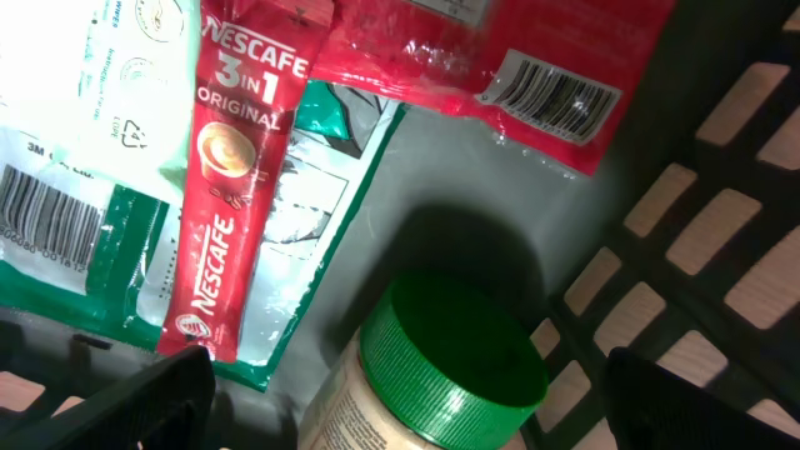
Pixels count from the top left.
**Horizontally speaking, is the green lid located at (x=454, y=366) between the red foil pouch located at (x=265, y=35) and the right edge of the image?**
yes

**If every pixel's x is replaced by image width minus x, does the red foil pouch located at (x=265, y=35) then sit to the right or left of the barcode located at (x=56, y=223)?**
left

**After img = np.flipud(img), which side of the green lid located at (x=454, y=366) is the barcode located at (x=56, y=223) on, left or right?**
left

